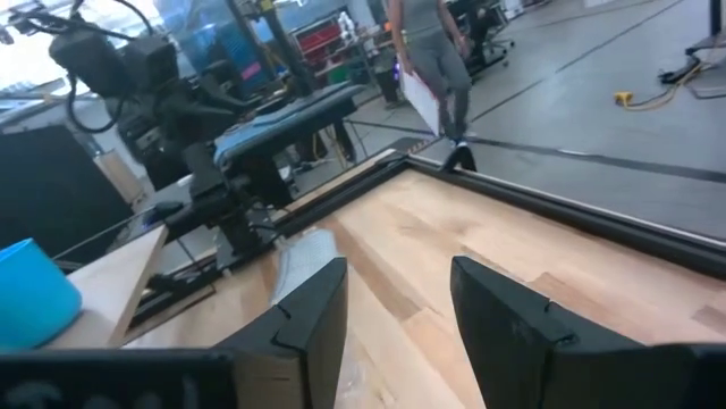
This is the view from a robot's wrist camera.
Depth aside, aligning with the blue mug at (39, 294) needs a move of 334 millimetres left and 153 millimetres down.
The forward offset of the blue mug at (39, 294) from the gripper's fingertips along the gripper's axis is 212 millimetres.
